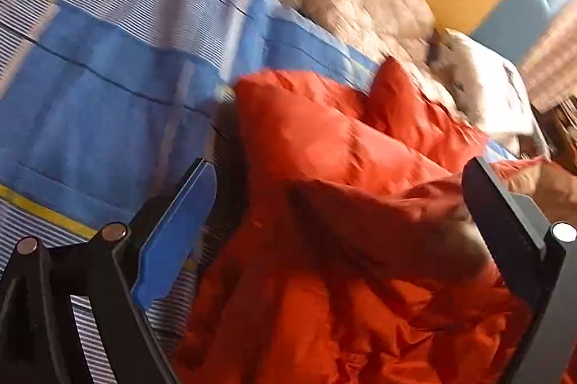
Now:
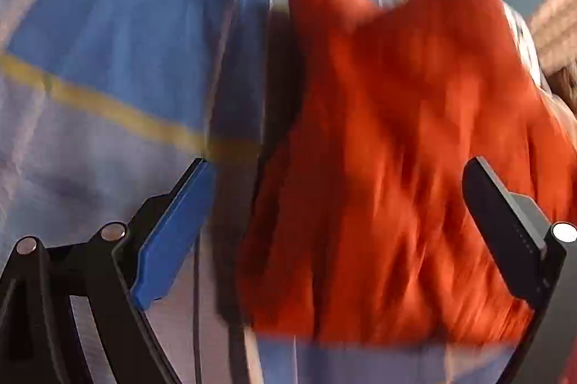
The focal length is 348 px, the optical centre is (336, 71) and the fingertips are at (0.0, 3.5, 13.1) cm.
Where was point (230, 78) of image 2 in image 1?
[173, 183]
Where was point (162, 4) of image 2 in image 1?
[112, 106]
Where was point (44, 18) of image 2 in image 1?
[6, 125]
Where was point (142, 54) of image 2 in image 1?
[91, 163]
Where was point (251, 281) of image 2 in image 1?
[189, 369]
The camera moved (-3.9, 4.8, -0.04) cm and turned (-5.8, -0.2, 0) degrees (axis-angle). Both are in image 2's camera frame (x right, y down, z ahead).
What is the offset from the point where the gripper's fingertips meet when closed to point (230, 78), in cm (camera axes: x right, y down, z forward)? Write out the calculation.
In image 1: (173, 183)
Lens distortion: too large to triangulate
Depth ≈ 20.4 cm
Right of the camera ≈ -6.4 cm
Down from the camera ≈ 0.4 cm
From the fingertips = (right, down, depth) - fingertips = (-6.4, 0.4, 20.4) - (0.0, 3.5, 13.1) = (-6.4, -3.1, 7.3) cm
If I closed now, would that point be between the fingertips? no
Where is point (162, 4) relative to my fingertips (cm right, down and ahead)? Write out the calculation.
In image 1: (112, 106)
Lens distortion: too large to triangulate
Depth ≈ 19.9 cm
Right of the camera ≈ -11.0 cm
Down from the camera ≈ -4.3 cm
From the fingertips = (right, down, depth) - fingertips = (-11.0, -4.3, 19.9) - (0.0, 3.5, 13.1) = (-11.0, -7.8, 6.8) cm
If I closed now, would that point be between the fingertips? no
